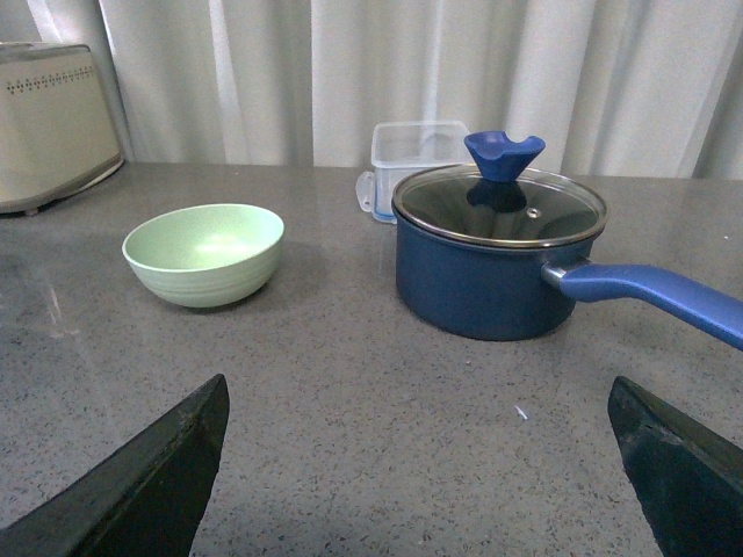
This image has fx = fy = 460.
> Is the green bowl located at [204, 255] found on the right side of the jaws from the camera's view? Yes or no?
No
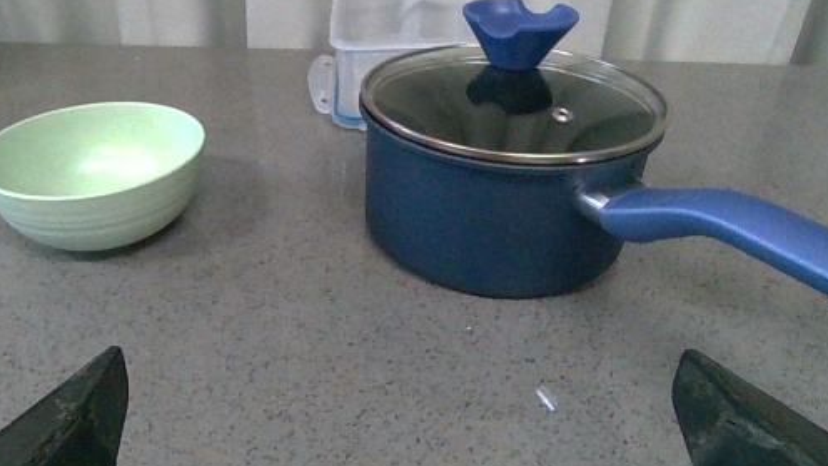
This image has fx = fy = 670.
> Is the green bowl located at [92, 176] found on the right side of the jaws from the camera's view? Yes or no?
No
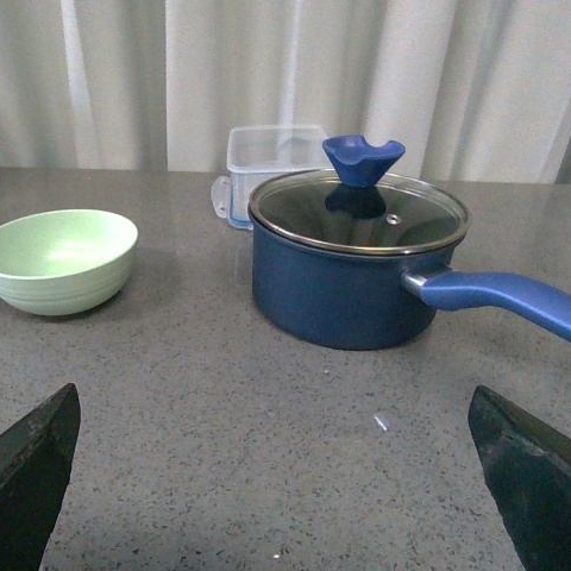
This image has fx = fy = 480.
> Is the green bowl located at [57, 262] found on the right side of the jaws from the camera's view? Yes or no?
No
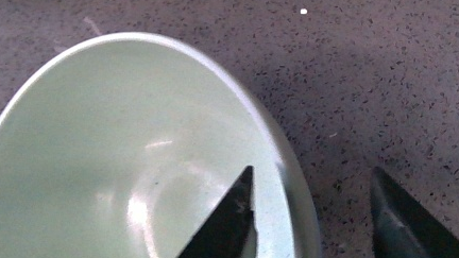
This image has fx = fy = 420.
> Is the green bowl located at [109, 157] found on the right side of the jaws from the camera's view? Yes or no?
No
